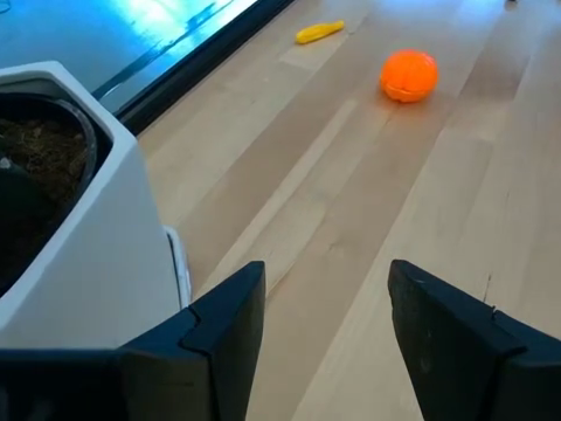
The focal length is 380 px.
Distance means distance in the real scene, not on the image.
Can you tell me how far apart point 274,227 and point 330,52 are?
0.775ft

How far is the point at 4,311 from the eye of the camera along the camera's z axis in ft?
0.353

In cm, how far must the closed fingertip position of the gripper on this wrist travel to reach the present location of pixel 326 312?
14.2

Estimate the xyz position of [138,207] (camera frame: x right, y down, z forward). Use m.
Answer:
(-0.058, -0.001, 0.157)

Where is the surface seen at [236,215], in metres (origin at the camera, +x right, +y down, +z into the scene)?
(-0.033, 0.004, 0.292)

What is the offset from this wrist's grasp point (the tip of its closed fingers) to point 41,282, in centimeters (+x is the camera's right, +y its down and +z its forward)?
(-8.5, 0.1, 0.6)

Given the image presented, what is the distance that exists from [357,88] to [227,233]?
0.204 metres

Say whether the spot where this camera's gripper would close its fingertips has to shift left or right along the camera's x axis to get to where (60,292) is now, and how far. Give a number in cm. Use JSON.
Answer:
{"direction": "left", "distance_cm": 8.5}

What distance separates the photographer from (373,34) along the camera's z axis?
0.435 meters

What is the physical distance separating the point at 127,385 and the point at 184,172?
0.975 ft

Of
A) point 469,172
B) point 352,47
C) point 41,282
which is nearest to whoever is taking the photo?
point 41,282

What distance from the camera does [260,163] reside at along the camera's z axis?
1.061 feet

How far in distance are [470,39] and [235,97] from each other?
276 mm

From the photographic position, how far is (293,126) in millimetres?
348

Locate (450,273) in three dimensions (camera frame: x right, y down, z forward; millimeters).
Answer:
(116, 43, 254)

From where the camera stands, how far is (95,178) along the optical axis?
0.438ft

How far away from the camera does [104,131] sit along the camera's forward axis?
0.151 meters

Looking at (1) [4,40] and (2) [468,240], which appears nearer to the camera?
(2) [468,240]

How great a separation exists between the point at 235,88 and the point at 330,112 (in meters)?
0.102

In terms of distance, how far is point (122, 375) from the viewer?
0.035 meters

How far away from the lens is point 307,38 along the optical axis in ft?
1.402

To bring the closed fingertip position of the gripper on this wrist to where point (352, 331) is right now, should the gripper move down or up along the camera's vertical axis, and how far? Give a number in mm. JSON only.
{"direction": "down", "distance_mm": 55}

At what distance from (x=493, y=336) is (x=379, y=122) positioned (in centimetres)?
30.5

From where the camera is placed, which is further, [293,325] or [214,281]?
[214,281]

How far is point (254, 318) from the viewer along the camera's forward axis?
92 mm

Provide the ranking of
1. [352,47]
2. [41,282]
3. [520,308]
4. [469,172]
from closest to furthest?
[41,282]
[520,308]
[469,172]
[352,47]

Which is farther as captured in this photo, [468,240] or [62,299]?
[468,240]
